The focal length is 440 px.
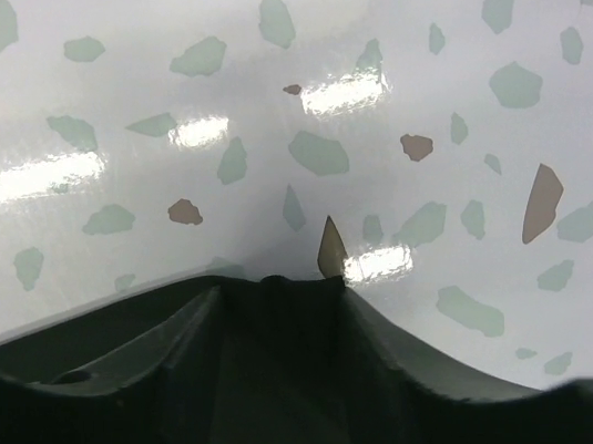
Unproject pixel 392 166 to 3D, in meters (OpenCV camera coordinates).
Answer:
(0.032, -0.018, 0.146)

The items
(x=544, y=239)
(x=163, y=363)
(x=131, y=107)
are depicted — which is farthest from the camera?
(x=544, y=239)

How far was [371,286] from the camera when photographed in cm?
15.5

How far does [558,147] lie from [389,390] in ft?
0.380

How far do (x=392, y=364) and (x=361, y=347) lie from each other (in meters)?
0.022

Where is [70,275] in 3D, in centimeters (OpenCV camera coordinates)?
(-7.6, 1.8, 14.4)

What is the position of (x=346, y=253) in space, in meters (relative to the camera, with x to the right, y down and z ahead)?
(0.017, 0.011, 0.151)

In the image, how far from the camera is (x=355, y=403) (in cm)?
11.2

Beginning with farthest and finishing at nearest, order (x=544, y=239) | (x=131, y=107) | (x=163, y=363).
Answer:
(x=544, y=239) → (x=131, y=107) → (x=163, y=363)

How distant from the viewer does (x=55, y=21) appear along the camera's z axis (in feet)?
0.412

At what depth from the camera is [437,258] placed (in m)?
0.155

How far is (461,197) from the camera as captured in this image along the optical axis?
151mm

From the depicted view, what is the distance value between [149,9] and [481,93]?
105 millimetres

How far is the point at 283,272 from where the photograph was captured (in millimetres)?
151

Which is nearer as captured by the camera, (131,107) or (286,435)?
(131,107)

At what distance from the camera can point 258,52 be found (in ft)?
0.437

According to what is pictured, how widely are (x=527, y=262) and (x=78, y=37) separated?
16.6cm

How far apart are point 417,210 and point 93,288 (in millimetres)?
114

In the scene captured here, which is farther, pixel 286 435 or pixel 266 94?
pixel 286 435

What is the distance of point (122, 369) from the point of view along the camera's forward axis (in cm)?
7.6

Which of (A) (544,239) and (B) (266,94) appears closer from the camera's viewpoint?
(B) (266,94)

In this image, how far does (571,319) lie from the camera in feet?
0.548
